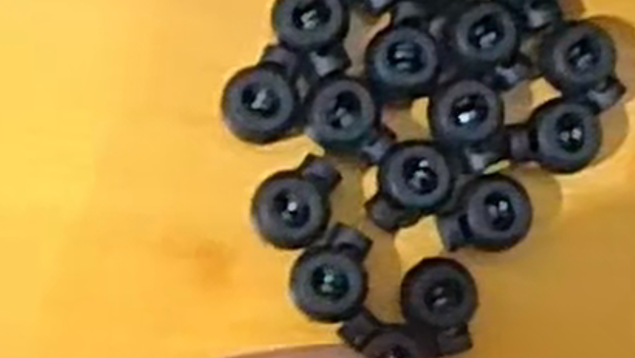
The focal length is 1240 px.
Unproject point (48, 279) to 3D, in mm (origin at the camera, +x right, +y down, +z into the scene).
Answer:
(-61, 23, 285)

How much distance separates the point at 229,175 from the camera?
0.925 ft

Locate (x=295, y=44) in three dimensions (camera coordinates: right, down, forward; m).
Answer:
(-0.005, -0.031, 0.282)

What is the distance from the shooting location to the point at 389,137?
0.287 metres

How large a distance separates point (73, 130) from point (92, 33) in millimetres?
22

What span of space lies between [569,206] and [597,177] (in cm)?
1.0

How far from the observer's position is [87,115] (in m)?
0.282

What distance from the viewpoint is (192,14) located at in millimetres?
282

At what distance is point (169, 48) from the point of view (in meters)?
0.282

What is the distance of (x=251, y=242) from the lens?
284 mm

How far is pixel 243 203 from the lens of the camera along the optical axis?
11.13 inches

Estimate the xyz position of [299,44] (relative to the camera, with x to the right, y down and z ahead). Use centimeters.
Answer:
(-0.4, -3.1, 28.2)

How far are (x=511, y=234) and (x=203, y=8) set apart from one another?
8.7 centimetres

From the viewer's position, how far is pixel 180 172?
0.283 metres

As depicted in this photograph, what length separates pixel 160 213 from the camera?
28.4 cm

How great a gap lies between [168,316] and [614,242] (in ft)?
0.354

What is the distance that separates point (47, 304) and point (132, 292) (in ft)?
0.064
